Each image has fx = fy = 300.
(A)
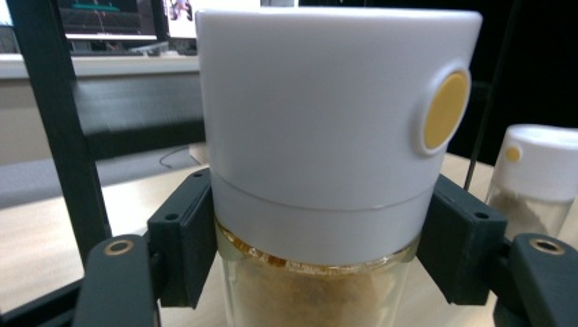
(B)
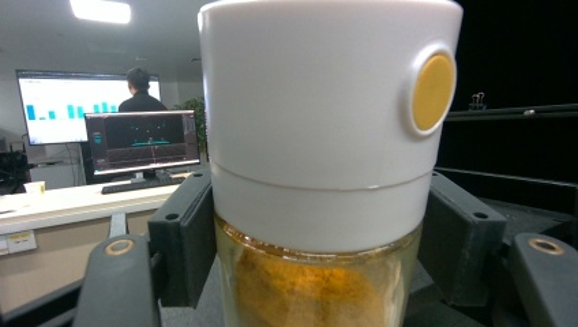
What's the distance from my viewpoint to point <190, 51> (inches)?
158.5 inches
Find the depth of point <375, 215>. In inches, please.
2.5 inches
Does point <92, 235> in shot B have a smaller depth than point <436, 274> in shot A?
no
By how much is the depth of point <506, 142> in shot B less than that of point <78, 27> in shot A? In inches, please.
18.3 inches
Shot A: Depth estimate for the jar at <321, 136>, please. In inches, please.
2.1 inches
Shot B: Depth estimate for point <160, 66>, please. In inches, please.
154.4 inches
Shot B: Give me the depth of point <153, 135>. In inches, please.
63.2 inches
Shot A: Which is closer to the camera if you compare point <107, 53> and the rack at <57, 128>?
the rack at <57, 128>
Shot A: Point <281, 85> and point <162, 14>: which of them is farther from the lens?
point <162, 14>
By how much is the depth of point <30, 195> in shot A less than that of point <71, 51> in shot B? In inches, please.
91.5 inches
